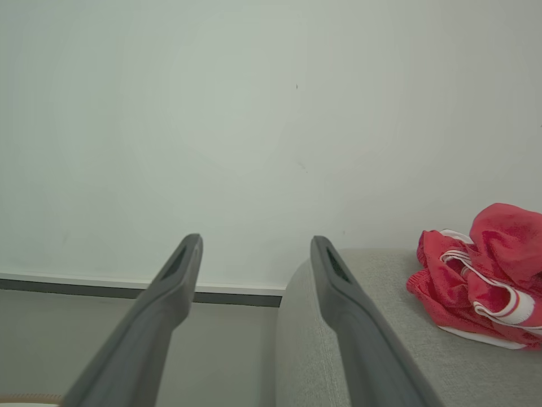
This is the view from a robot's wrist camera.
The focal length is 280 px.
In this picture, how far from the camera is pixel (293,302)? Report lengths in inches.
=> 16.6 inches.
Distance from camera to pixel (90,201) minus distance to pixel (510,251): what is it? Report lengths in inches.
=> 16.9 inches.
Depth of pixel (191,130) from the viewer? Report lengths in inches.
=> 25.1 inches.
